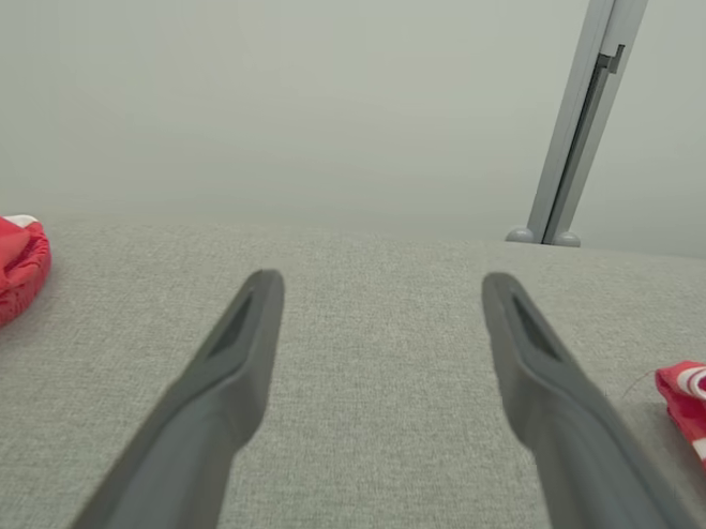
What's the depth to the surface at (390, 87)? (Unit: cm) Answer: About 64.4 cm.
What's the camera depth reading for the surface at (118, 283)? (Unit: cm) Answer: About 33.9 cm.
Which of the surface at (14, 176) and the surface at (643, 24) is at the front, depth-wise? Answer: The surface at (643, 24).
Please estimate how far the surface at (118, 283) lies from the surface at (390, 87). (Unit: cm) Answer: About 42.9 cm.
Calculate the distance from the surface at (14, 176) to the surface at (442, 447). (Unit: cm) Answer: About 73.1 cm.
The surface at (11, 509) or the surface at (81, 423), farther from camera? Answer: The surface at (81, 423).
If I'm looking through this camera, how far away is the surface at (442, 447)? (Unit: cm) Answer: About 23.5 cm.
